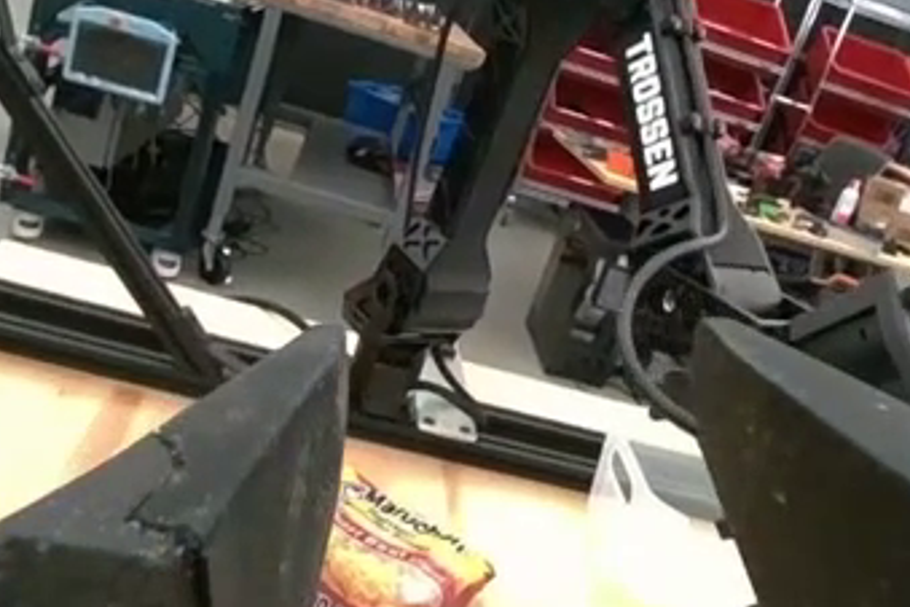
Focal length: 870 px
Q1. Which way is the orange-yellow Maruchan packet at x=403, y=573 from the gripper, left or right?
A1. Left!

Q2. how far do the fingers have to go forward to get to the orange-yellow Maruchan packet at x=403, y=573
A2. It's 28.9 cm.

